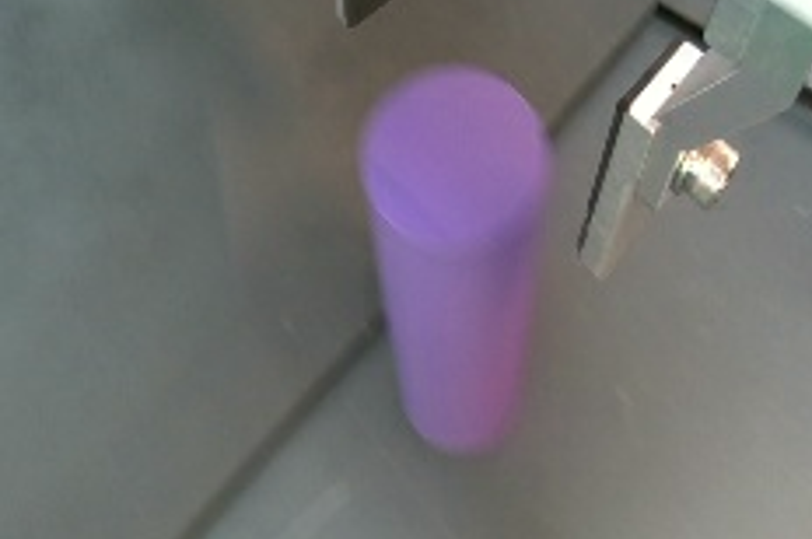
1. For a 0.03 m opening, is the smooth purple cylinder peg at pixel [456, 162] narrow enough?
no
